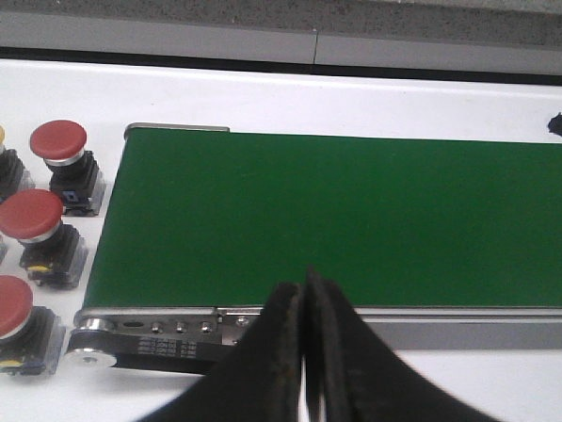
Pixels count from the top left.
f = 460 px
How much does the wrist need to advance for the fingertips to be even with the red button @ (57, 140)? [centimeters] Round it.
Still 24 cm.
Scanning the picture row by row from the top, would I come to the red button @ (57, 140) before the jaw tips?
Yes.
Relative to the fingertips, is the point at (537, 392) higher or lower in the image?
The point at (537, 392) is lower in the image.
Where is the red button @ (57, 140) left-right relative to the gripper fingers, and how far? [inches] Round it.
About 7 in left.
